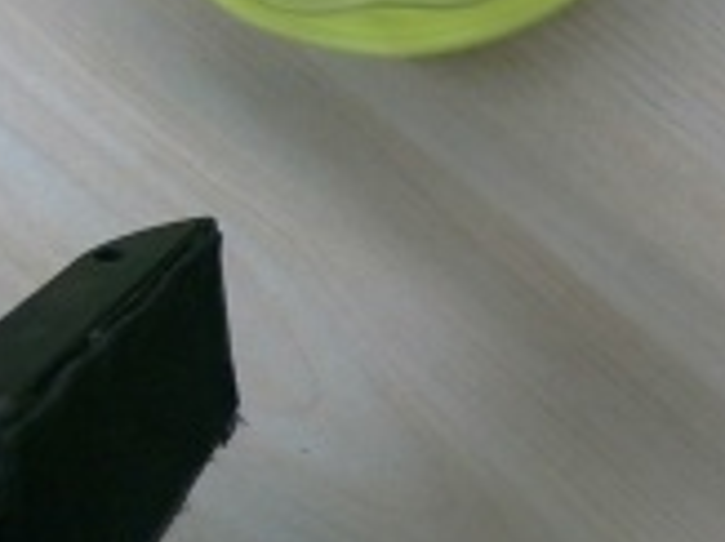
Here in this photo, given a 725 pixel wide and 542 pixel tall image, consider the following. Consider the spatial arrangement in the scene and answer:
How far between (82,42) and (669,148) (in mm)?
107

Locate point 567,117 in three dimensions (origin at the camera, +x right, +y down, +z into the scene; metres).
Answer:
(0.037, -0.028, 0.170)

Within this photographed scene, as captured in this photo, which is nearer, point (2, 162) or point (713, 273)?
point (713, 273)

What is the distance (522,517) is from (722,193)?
7.0 centimetres

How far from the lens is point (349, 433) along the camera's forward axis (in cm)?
18.4

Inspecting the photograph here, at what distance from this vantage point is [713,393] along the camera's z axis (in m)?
0.17

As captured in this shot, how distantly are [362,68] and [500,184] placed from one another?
3.2 cm

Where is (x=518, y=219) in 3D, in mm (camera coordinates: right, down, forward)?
(29, -9, 174)

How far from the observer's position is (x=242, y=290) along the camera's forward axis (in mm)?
184

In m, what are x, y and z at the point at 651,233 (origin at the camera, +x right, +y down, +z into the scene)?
(0.052, -0.007, 0.170)

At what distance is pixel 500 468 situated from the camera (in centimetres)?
17.9

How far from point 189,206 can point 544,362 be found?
0.231 ft

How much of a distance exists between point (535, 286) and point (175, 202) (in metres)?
0.07

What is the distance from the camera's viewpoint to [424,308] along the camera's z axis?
17.9cm

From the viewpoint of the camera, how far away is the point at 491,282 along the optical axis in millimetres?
176

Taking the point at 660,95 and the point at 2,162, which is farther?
the point at 2,162

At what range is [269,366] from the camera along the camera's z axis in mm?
185

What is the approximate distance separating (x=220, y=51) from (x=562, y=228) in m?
0.07

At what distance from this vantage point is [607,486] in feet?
0.58

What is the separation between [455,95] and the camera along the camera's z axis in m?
0.17
